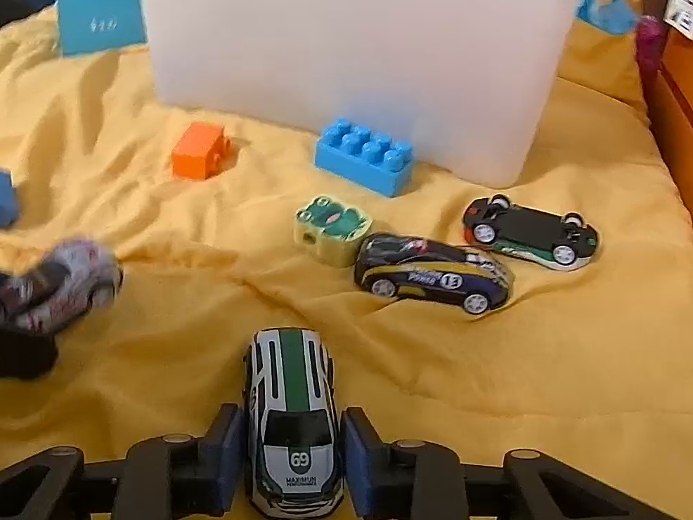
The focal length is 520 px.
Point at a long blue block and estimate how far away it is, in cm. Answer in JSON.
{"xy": [364, 158], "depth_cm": 25.1}
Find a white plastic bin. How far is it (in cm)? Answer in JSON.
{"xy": [355, 34], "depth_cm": 23.4}
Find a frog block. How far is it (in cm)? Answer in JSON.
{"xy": [330, 228], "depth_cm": 21.5}
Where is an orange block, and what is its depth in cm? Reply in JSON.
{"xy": [197, 150], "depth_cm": 25.4}
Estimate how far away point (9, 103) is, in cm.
30.8
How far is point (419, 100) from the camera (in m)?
0.25
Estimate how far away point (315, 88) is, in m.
0.27
